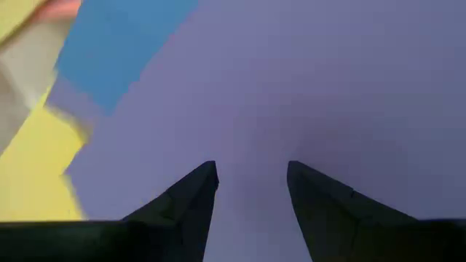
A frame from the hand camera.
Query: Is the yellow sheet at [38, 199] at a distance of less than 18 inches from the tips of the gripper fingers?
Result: yep
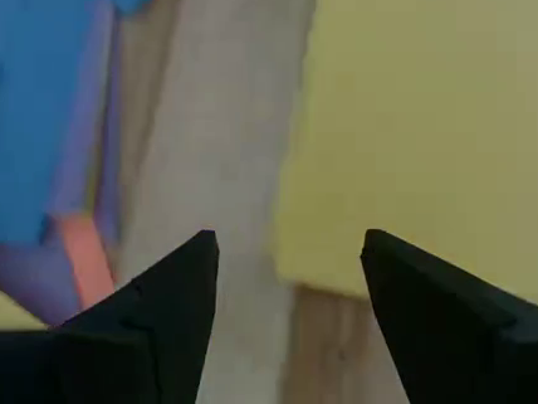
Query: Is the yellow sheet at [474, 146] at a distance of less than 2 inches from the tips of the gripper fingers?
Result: nope
